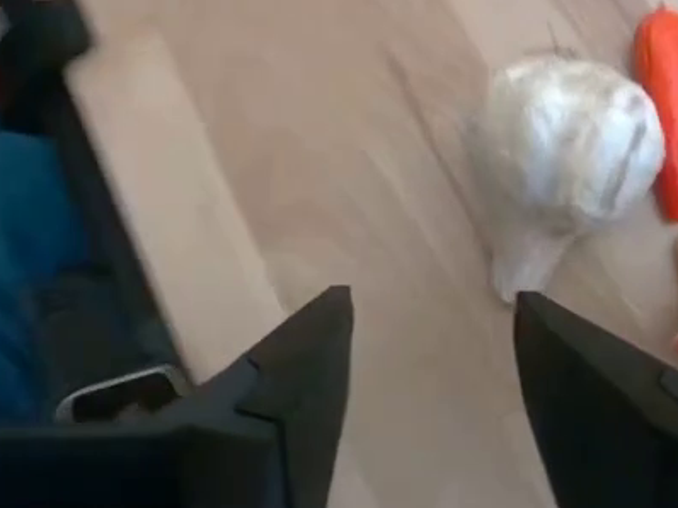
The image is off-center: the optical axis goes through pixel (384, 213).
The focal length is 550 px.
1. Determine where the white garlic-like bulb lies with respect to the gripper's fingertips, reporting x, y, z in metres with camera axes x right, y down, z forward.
[0.027, -0.035, 0.006]
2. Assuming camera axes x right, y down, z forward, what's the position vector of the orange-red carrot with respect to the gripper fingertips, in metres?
[0.059, -0.061, 0.030]
